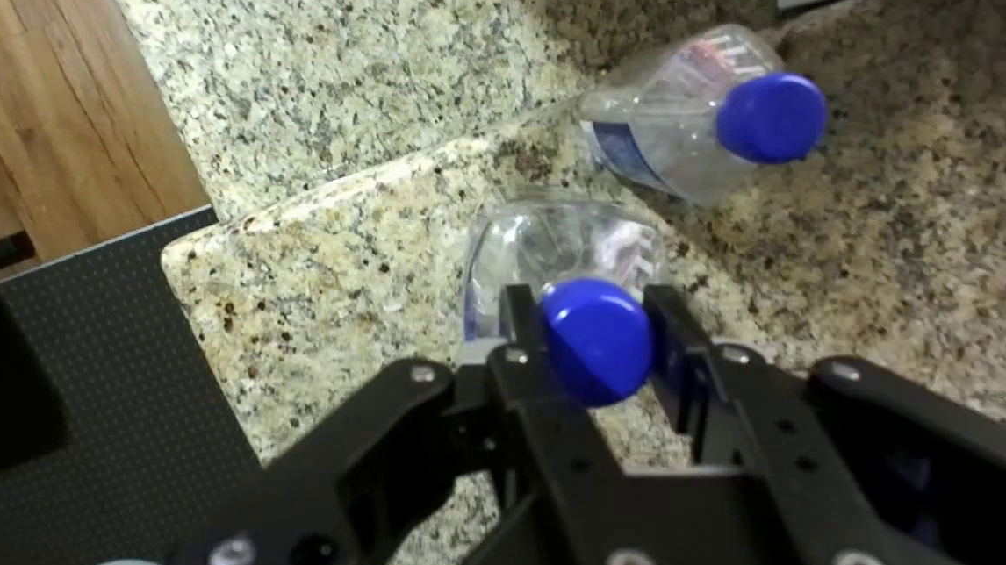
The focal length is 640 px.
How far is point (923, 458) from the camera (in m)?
0.105
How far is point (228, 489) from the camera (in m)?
1.405
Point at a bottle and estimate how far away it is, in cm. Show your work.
Pixel: (697, 114)
Endpoints: (668, 47), (738, 185)
Size in the image = √((738 - 668)² + (185 - 47)²) = 155 px
Real size ≈ 6.2 cm
Distance from the camera = focal length · real size / size in the image = 640 · 6.2 / 155 = 25.6 cm
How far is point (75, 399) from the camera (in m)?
1.352
